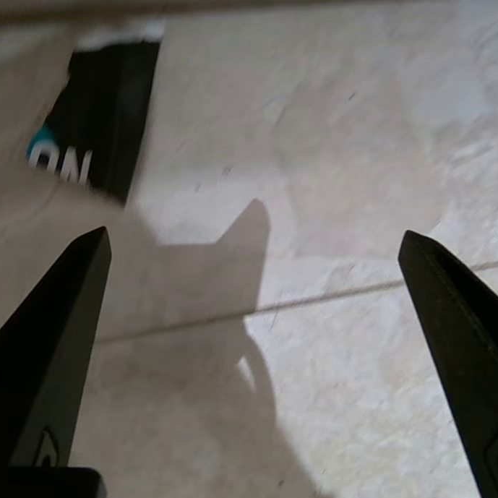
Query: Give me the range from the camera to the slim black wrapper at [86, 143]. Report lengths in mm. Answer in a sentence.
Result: The depth of the slim black wrapper at [86, 143] is 170 millimetres.
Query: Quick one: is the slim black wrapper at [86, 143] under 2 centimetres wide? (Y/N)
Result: N
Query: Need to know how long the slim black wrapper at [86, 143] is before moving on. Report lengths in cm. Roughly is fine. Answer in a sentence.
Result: Tip to tip, the slim black wrapper at [86, 143] measures about 5 centimetres.
